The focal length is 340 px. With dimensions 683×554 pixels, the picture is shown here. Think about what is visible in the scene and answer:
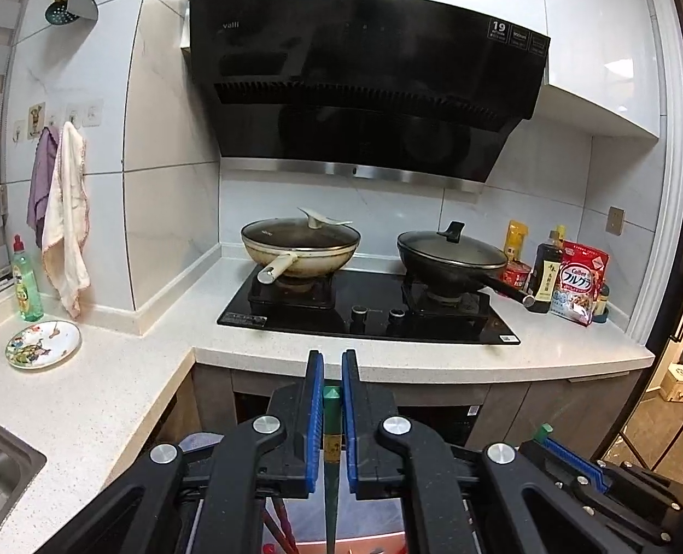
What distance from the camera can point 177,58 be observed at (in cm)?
62.4

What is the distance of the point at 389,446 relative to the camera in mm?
76

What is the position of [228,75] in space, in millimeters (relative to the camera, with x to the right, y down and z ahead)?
(-279, -503, 695)

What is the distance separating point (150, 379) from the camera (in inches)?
20.62

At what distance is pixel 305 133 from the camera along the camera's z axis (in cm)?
94.3

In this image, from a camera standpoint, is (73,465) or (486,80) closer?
(73,465)

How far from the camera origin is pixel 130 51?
44.8 centimetres

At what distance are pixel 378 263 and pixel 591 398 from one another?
0.857 meters

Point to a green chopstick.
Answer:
(331,485)

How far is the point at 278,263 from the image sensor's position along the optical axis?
0.674m

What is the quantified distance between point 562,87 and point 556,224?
26.54 inches

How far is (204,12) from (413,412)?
3.549ft

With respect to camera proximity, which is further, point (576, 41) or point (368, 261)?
point (368, 261)

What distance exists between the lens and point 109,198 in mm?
549

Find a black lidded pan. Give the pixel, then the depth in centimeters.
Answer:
[450, 256], 81.0 centimeters

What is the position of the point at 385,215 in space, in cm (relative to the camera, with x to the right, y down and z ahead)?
(15.3, -21.5, 115.7)

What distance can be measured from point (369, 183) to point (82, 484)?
111.8 centimetres

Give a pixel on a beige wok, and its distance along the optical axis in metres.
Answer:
(301, 250), 0.778 metres

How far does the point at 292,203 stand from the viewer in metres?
1.141

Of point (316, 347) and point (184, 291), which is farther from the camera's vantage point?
point (184, 291)
